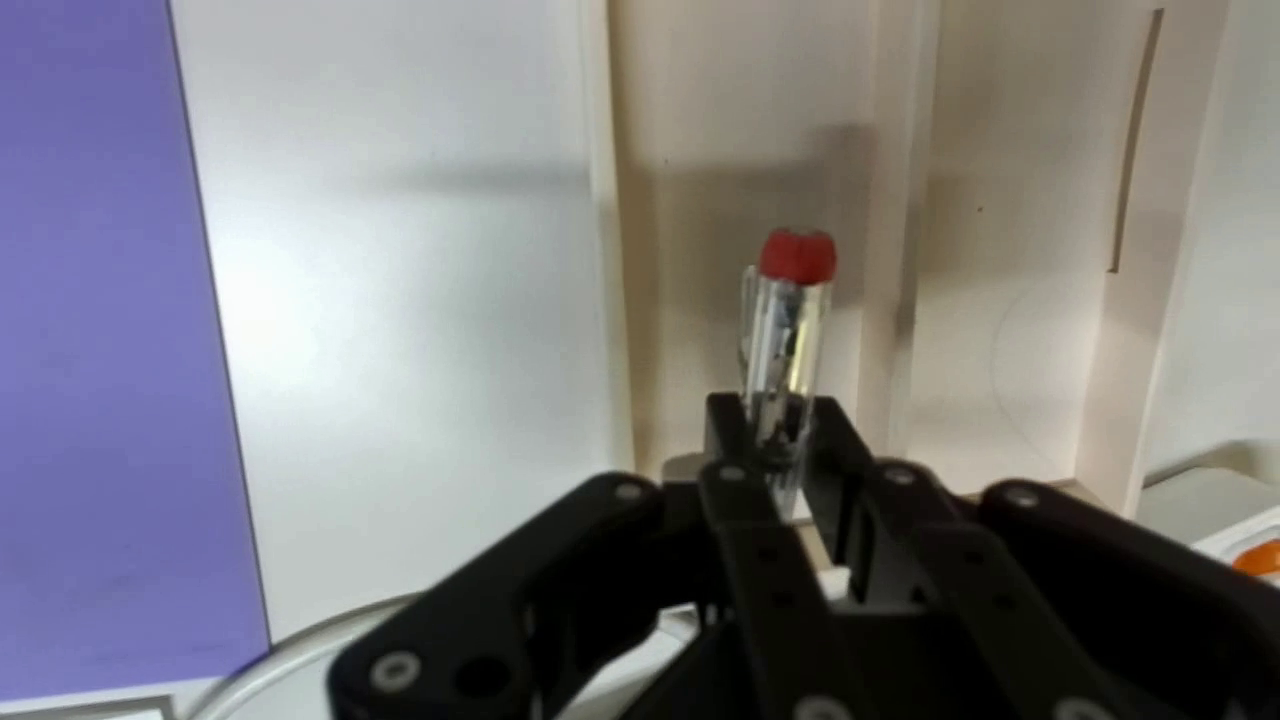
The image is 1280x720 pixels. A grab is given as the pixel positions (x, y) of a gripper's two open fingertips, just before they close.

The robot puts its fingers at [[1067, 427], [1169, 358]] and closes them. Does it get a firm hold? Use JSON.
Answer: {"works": true}

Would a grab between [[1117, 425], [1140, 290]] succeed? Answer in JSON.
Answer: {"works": false, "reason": "too_narrow"}

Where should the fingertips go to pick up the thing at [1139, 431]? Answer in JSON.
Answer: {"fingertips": [[1074, 349], [1191, 323]]}

